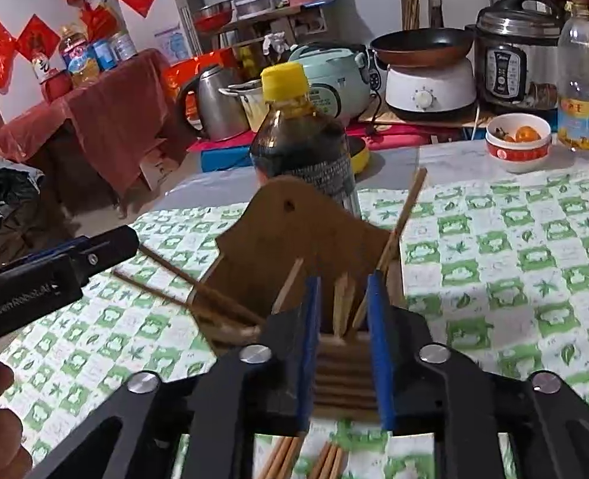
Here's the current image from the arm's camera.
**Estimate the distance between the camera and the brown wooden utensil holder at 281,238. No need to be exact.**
27 cm.

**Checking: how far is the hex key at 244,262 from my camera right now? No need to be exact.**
The camera can't see the hex key from here.

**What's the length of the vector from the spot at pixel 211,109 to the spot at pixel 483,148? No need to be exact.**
77 cm.

